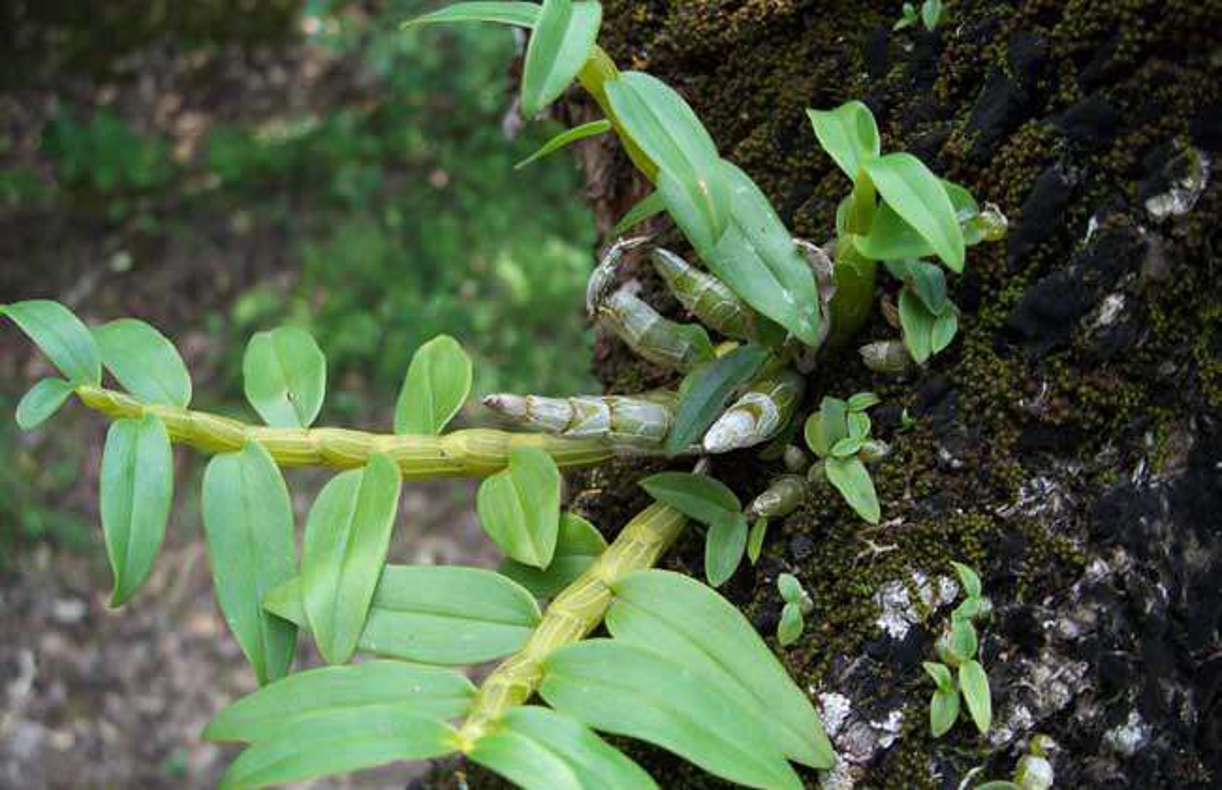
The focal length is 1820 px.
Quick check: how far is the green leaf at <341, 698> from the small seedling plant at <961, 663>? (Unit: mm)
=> around 159 mm
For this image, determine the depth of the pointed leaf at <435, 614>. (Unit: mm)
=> around 483 mm
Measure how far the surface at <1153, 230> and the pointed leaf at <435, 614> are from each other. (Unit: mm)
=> around 216 mm
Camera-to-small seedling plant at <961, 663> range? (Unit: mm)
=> around 470 mm
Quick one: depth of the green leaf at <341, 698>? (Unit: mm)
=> around 450 mm
